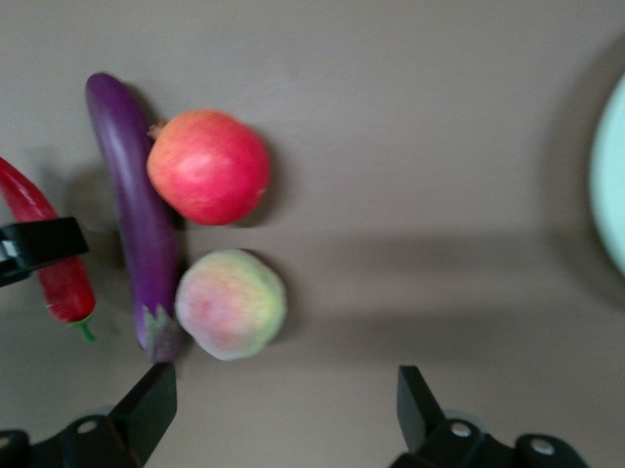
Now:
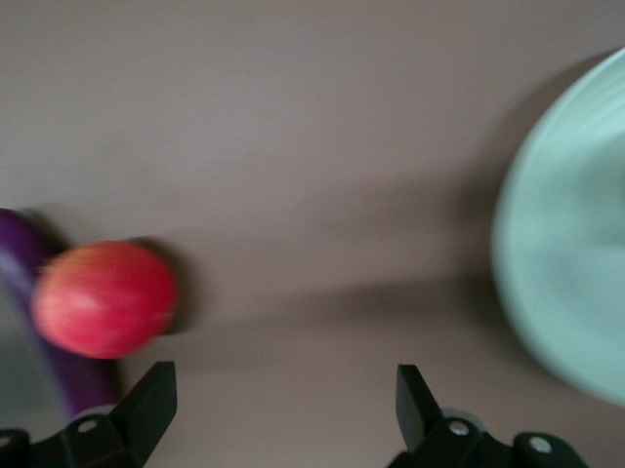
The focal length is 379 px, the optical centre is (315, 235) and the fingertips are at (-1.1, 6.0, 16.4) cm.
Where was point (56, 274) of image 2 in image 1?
[169, 132]
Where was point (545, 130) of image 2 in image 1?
out of view
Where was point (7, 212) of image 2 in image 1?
[112, 78]
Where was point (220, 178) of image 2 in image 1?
[326, 72]
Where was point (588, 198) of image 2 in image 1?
out of view
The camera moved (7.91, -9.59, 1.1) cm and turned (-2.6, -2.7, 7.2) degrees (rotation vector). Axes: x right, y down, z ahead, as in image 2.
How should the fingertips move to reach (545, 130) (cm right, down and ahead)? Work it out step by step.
In image 1: out of view, so can't triangulate
Depth: about 20.9 cm
Right of the camera: about 12.9 cm
Down from the camera: about -5.9 cm
From the fingertips = (right, down, depth) - fingertips = (12.9, -5.9, 20.9) - (-1.1, 6.0, 16.4) = (14.0, -11.9, 4.5) cm
Between the fingers? no
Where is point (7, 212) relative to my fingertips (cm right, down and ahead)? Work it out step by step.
In image 1: (112, 78)
Lens distortion: small
With the camera's turn undone = (112, 78) rotated by (2.6, 2.7, -7.2) degrees = (112, 87)
Shift in y = 87 - 212 = -125 px
Pixels from centre = 87 - 235 = -148 px
Depth = (focal length * move down - pixels from centre * move ahead) / shift = (379 * (-9.59) - (-148) * 1.1) / (-125) = (-3634.61 - (-162.8)) / (-125) = -3471.81 / (-125) = 27.8 cm
Right of the camera: about -22.9 cm
Down from the camera: about -1.7 cm
From the fingertips = (right, down, depth) - fingertips = (-22.9, -1.7, 27.8) - (-1.1, 6.0, 16.4) = (-21.8, -7.7, 11.4) cm
Between the fingers? no
